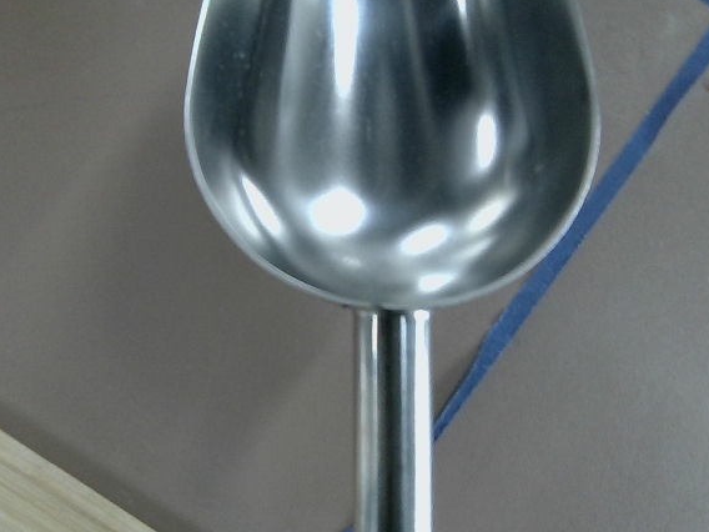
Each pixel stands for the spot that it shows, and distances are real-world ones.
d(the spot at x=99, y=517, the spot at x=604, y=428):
220 millimetres.
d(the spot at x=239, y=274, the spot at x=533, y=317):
133 millimetres.
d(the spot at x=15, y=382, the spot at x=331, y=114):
197 millimetres.
